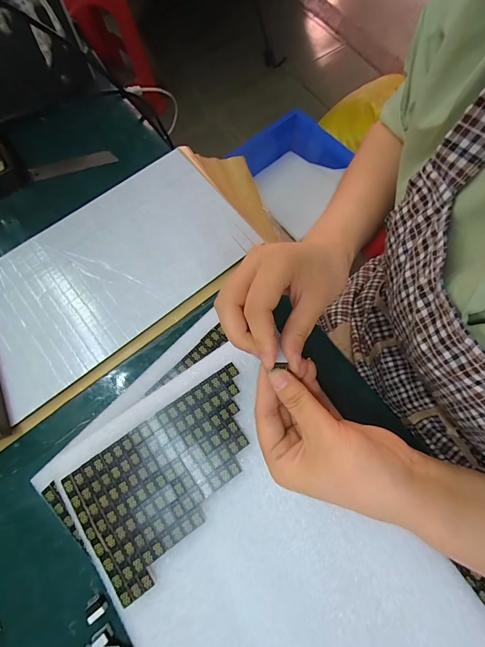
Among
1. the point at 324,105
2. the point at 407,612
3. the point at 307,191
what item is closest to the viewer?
the point at 407,612

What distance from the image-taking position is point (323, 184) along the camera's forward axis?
98.1 cm

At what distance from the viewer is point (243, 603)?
0.218 metres

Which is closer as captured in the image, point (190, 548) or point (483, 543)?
point (483, 543)

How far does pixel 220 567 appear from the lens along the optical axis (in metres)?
0.224

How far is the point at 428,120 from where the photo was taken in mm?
220

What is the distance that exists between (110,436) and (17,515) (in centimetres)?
10.4

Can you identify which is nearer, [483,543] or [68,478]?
[483,543]

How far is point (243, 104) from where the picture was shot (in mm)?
1324

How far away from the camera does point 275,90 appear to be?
135.4 centimetres

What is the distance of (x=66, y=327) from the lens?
0.297 metres

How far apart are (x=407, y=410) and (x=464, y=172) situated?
239mm

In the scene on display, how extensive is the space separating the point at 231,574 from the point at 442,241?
0.871 feet

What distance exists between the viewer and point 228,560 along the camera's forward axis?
0.741 feet

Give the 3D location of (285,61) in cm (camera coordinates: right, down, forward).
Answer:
(18.9, -116.9, 140.2)

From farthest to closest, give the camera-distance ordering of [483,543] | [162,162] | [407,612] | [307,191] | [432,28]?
[307,191], [162,162], [432,28], [407,612], [483,543]

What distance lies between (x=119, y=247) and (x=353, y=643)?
0.369 meters

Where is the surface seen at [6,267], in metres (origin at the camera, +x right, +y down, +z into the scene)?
(-0.235, -0.055, 0.312)

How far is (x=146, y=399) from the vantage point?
0.258m

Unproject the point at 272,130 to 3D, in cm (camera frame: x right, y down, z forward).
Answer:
(9.5, -61.7, 100.5)

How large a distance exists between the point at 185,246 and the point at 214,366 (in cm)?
13.2

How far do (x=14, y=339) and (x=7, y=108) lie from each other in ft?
0.830
